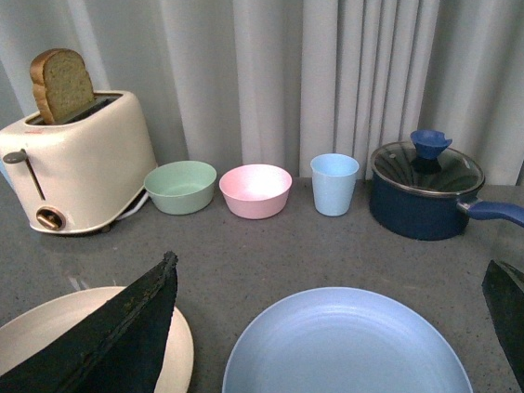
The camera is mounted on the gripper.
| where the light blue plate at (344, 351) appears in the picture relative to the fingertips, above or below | Below. |
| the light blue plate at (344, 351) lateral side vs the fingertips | Right. |
